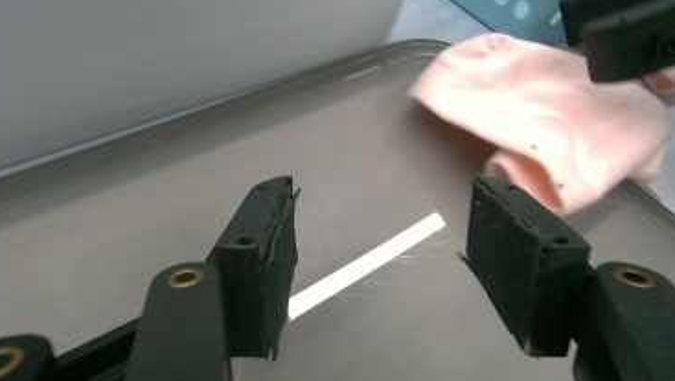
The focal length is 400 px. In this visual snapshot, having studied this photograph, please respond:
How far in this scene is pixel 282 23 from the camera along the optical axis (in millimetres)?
159

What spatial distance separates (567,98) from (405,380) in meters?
0.123

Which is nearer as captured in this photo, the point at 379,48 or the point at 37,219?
the point at 37,219

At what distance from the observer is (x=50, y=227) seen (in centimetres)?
13.2

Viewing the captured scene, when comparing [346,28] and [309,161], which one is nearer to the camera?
[309,161]

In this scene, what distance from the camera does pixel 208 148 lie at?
0.525ft

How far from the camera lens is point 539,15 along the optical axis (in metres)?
0.214

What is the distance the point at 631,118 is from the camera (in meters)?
0.154

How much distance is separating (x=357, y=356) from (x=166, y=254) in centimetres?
7.0

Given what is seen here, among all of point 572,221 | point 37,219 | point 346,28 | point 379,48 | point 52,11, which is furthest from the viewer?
point 379,48

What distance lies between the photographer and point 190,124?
0.534ft

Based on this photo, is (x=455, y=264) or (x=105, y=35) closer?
(x=105, y=35)

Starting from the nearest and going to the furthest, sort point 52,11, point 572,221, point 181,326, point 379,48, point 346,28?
point 181,326
point 52,11
point 572,221
point 346,28
point 379,48

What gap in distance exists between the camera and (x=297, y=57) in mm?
181

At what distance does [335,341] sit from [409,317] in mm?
26

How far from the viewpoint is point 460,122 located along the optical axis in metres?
0.152

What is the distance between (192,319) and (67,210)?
0.381ft

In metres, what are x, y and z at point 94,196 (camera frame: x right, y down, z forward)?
(-0.086, 0.002, 0.141)

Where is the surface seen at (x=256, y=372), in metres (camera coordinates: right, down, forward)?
(-0.023, 0.052, 0.115)

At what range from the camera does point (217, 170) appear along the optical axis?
0.507 ft

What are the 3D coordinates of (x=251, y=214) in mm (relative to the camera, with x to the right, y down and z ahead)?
(-16, 4, 74)

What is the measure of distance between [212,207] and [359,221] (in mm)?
54
